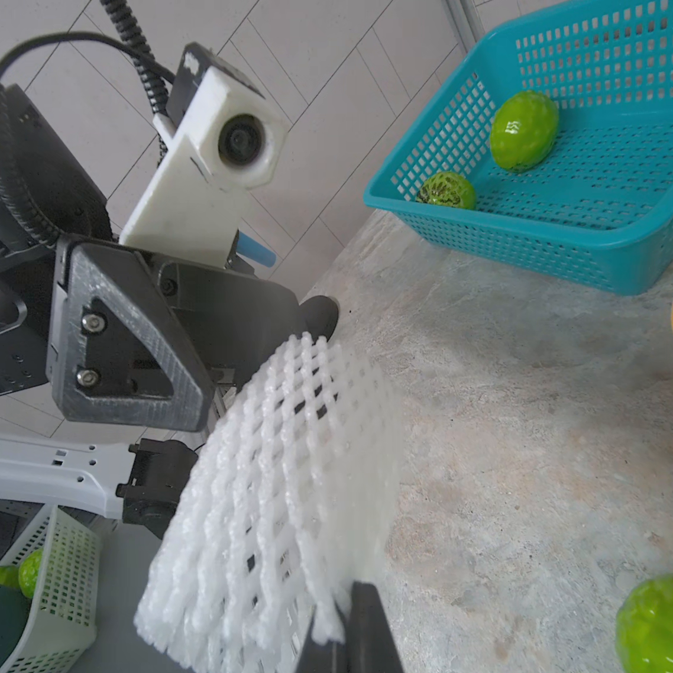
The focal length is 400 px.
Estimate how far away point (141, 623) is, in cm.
10.8
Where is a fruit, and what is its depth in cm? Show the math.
Position in the image: (525, 126)
Edges: (493, 124), (554, 138)
Size in the image = √((554 - 493)² + (138 - 124)²) = 63 px
Actual size ≈ 7.0 cm
Depth = focal length × actual size / size in the image = 400 × 7.0 / 63 = 44.4 cm
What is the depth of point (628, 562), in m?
0.261
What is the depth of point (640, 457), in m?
0.284
